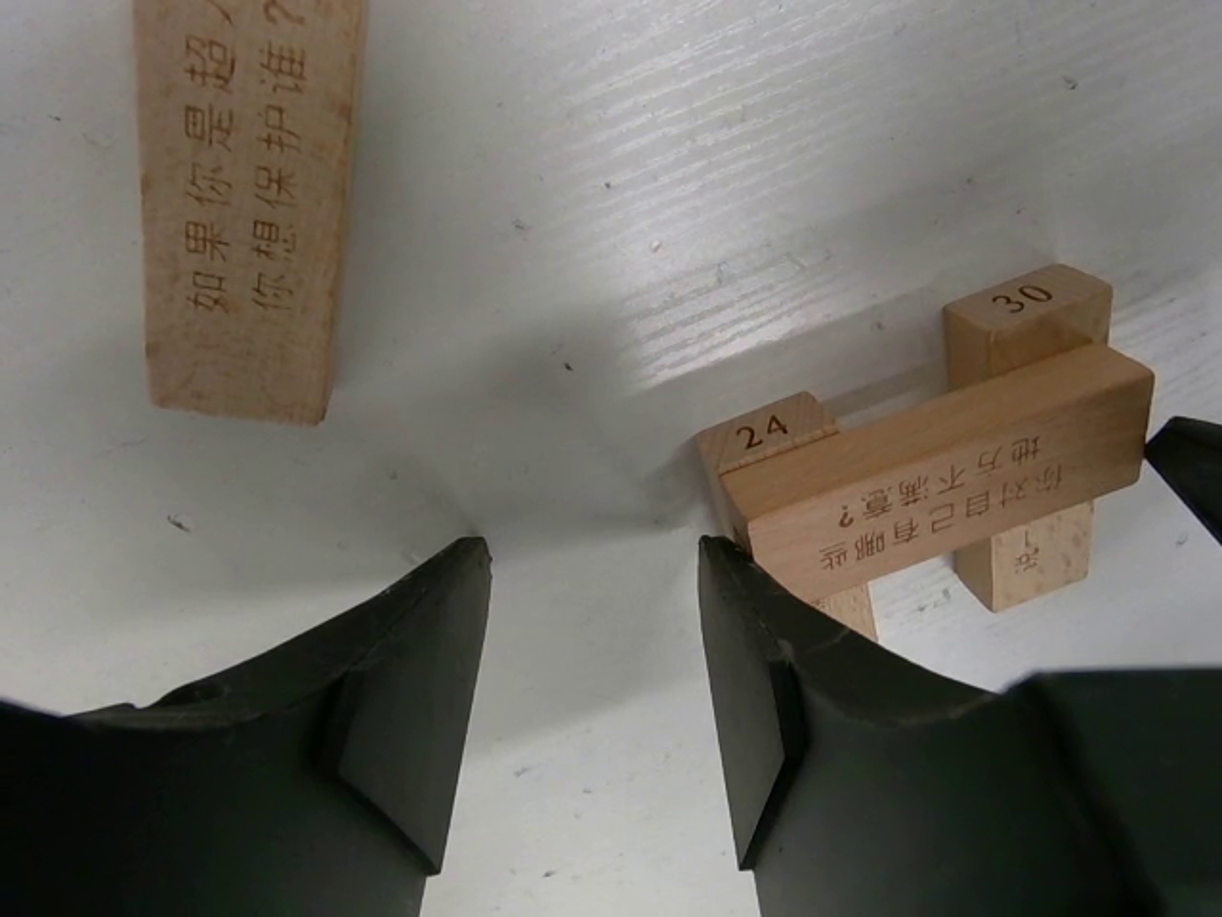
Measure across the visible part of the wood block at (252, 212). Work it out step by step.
True size: about 2.5 cm
Endpoints: (144, 212), (346, 212)
Size in pixels = 346 - 144 = 202 px
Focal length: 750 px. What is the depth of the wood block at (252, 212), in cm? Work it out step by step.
Depth = focal length * true size / size in pixels = 750 * 2.5 / 202 = 9.3 cm
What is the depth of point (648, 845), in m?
0.219
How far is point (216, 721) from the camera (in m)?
0.058
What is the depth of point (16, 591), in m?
0.134
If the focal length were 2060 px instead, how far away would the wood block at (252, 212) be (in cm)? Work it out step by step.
Depth = focal length * true size / size in pixels = 2060 * 2.5 / 202 = 25.5 cm
